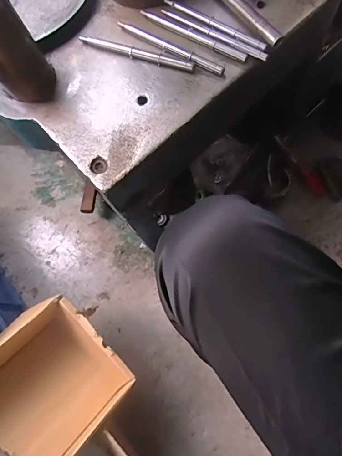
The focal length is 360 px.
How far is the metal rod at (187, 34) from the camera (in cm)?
49.4
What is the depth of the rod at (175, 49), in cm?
48.8
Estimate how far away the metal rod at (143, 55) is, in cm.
48.7
